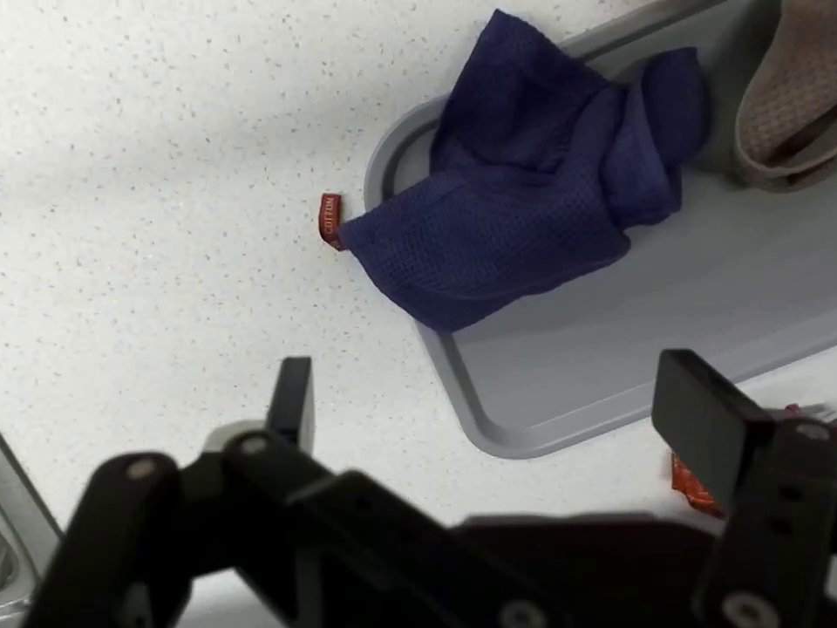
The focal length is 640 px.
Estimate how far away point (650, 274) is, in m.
0.46
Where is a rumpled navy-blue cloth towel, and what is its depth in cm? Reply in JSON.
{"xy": [507, 227], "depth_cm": 34.9}
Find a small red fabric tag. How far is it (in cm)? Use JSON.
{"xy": [330, 221], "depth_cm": 40.5}
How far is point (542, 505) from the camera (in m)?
0.57
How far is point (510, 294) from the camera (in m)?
0.41
